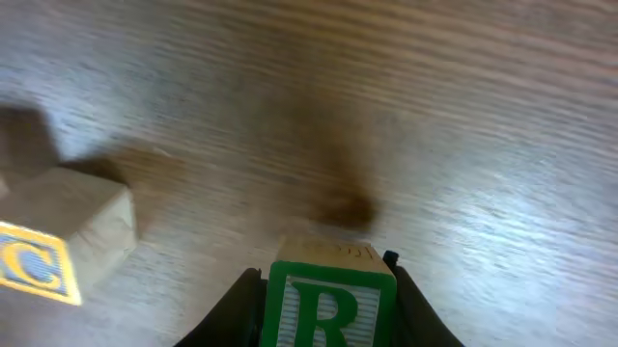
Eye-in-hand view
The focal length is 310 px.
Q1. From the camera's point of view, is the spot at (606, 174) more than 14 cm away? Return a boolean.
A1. false

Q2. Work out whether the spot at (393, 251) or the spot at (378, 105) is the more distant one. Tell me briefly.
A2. The spot at (393, 251).

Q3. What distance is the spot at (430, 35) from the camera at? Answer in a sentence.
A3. I'd say 7.7 cm.

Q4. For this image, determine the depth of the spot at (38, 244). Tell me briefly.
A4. Depth: 8.9 cm.

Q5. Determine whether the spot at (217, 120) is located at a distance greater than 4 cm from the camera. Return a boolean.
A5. true

